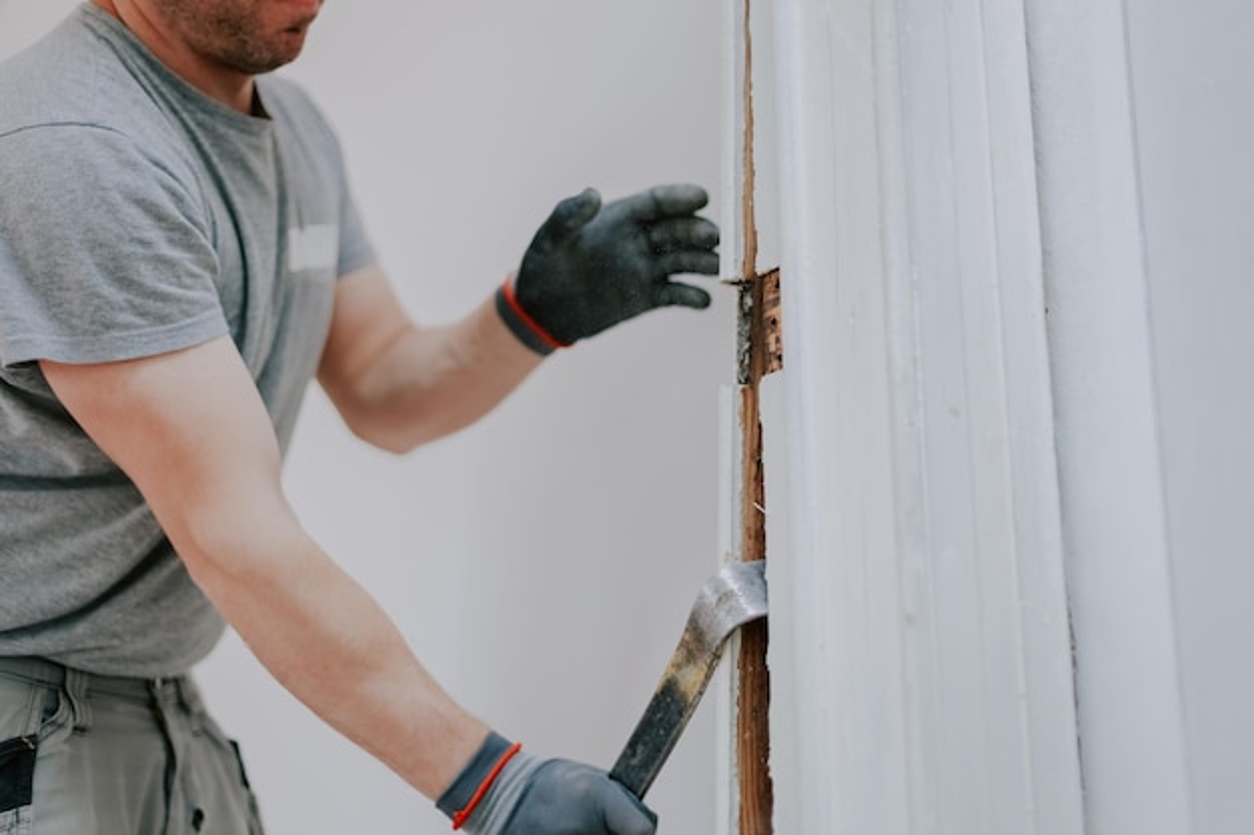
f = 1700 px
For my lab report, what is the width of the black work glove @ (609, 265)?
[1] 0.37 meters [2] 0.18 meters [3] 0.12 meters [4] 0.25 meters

[3] 0.12 meters

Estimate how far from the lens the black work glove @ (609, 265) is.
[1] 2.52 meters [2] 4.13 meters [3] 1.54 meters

[3] 1.54 meters

